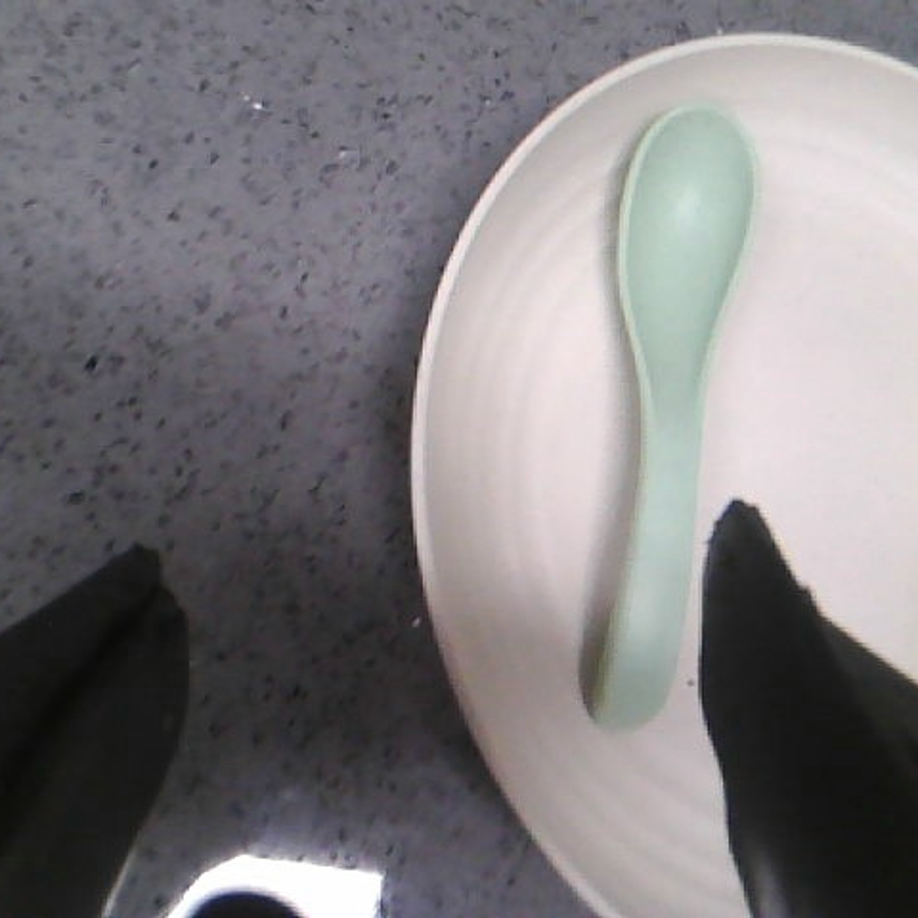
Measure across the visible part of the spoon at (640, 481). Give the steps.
Actual span: about 15.4 cm
Edge pixels: (600, 726), (702, 107)
Apparent span = sqrt((702 - 600)^2 + (726 - 107)^2) = 627 px
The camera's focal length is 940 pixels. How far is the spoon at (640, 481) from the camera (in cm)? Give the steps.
Distance from the camera = focal length * actual span / apparent span = 940 * 15.4 / 627 = 23.1 cm
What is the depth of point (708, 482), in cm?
24.0
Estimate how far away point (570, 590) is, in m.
0.22
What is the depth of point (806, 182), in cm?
26.5
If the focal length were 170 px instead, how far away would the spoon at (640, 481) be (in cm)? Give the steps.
Distance from the camera = focal length * actual span / apparent span = 170 * 15.4 / 627 = 4.2 cm
